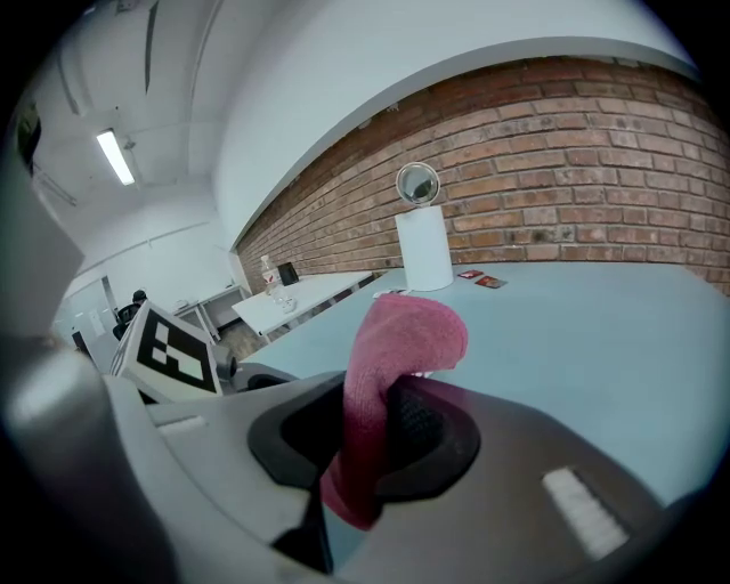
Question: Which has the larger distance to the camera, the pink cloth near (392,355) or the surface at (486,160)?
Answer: the surface at (486,160)

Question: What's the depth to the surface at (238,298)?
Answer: 3.04 m

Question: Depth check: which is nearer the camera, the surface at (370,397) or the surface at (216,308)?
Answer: the surface at (370,397)

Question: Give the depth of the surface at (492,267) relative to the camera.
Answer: 0.49 m

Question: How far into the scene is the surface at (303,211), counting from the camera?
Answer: 1.09 m

